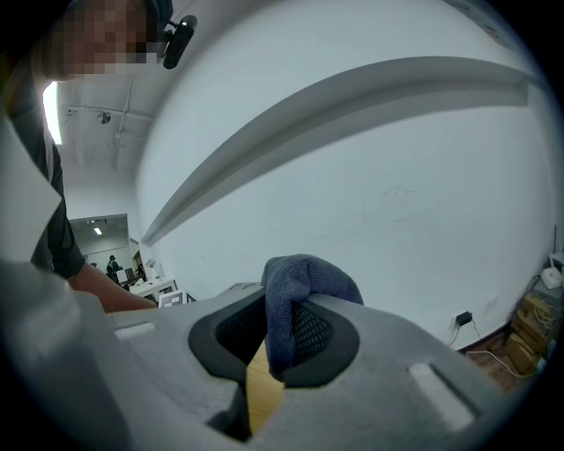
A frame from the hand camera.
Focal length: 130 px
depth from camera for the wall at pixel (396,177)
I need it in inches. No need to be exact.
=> 14 in
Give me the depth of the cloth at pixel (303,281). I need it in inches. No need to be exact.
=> 3 in
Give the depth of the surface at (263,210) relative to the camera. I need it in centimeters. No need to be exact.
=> 64 cm
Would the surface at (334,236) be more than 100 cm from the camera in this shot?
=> no
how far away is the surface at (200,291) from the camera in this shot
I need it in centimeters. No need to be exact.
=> 112 cm
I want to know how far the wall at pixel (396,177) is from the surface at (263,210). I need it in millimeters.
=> 570 mm
